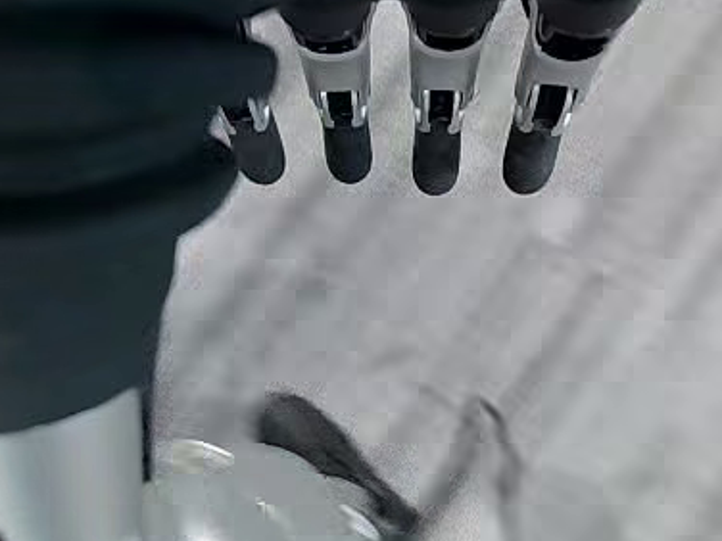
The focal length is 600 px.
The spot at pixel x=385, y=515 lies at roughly 20.6 inches from the camera.
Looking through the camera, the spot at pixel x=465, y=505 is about 20.4 inches away.
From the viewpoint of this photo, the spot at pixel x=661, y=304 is 21.1 inches away.
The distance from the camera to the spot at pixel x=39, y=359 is 2.8 inches.
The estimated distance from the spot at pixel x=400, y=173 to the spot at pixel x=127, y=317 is 21.5 inches.
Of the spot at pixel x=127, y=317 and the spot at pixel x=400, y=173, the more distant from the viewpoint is the spot at pixel x=400, y=173.
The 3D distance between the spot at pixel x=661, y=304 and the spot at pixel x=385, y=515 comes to 12.3 inches.
